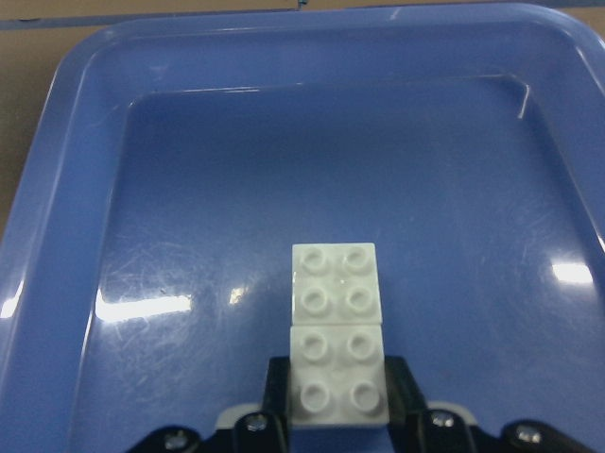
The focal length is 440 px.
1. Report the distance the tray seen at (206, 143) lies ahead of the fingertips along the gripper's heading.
roughly 66 millimeters
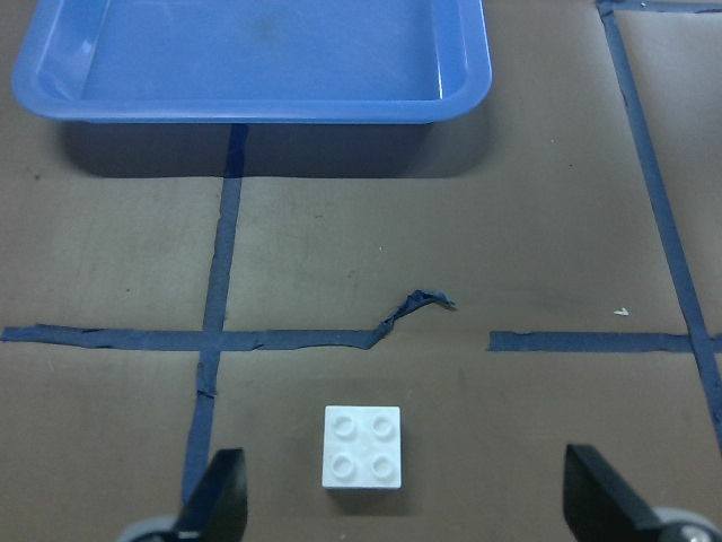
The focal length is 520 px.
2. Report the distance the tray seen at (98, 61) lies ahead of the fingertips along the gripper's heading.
roughly 179 millimeters
